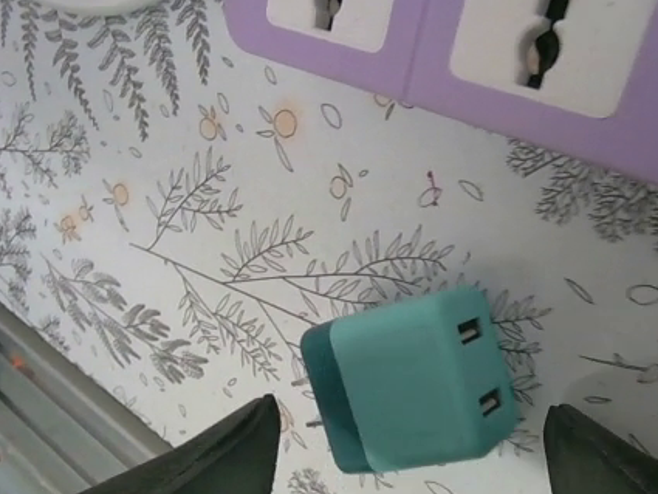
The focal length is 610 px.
The gripper backs away from the purple socket strip by moving to the left.
The purple socket strip, when compared with the teal plug in the photo, sits on the right.
The vertical direction in the picture that takes the teal plug to the purple socket strip is up.
